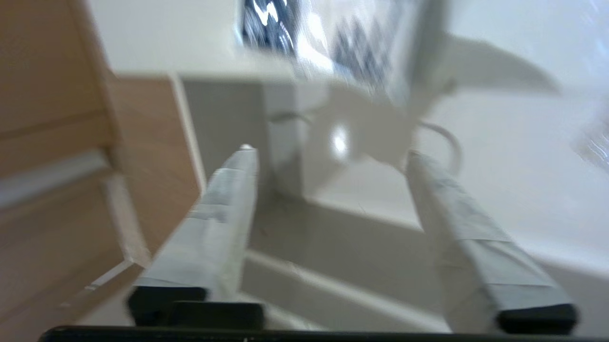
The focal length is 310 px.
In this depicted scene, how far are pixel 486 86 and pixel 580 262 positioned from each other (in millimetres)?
255

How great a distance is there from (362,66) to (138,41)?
0.218 metres

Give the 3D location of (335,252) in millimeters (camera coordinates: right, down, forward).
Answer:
(39, 109, 438)

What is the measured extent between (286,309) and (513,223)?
31.6 cm

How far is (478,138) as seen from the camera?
0.387 meters

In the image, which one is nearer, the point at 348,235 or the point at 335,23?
the point at 335,23

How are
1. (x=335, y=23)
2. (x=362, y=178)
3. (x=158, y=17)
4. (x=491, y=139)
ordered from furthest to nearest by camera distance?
1. (x=362, y=178)
2. (x=491, y=139)
3. (x=158, y=17)
4. (x=335, y=23)

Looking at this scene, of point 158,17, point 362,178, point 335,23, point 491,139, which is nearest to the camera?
point 335,23

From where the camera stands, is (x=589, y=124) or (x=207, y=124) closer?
(x=589, y=124)

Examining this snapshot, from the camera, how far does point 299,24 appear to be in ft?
0.704

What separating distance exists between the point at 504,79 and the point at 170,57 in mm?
353

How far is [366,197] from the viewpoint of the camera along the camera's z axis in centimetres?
49.9

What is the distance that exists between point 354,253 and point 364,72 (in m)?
0.290

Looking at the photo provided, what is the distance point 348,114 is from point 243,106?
16.3 cm

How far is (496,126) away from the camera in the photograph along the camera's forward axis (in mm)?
371

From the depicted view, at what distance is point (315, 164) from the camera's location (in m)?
0.519

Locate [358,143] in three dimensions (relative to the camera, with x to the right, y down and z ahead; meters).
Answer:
(0.077, -0.048, 0.468)

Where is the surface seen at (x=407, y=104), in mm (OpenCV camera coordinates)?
(133, -95, 410)

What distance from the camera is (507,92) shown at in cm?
35.1

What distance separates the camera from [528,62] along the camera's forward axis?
33.0 centimetres

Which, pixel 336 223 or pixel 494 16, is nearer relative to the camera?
pixel 494 16

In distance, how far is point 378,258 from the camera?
16.64 inches

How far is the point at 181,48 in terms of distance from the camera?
269 millimetres
